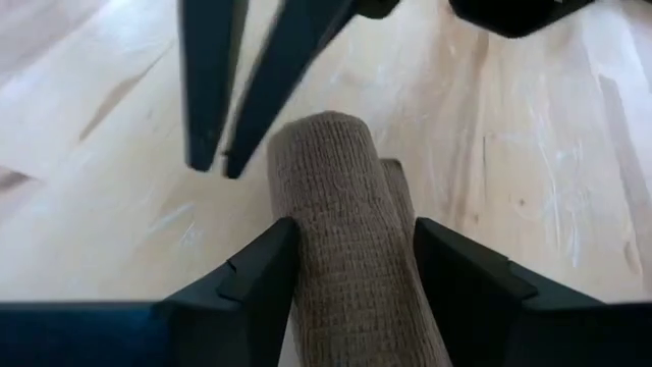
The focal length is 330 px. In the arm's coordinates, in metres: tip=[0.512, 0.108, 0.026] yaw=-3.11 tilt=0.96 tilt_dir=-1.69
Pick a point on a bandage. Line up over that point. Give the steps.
Bandage: pixel (346, 234)
Where the gripper would land: (355, 237)
Error right in the image ≈ -0.004 m
Error up in the image ≈ -0.002 m
Image right, in the arm's axes = (cos(yaw), sin(yaw)) = (cos(-3.11), sin(-3.11)) = (-1.000, -0.032)
Image up, in the arm's axes = (-sin(yaw), cos(yaw)) = (0.032, -1.000)
Move = error right · image right + error up · image up = -0.004 · (-1.000, -0.032) + (-0.002) · (0.032, -1.000) = (0.004, 0.002) m
New position = tip + move = (0.512, 0.108) + (0.004, 0.002) = (0.516, 0.110) m
Distance to move = √(0.004² + 0.002²) = 0.004 m
Lined up before moving (within 0.02 m)? 0.004 < 0.02, so yes
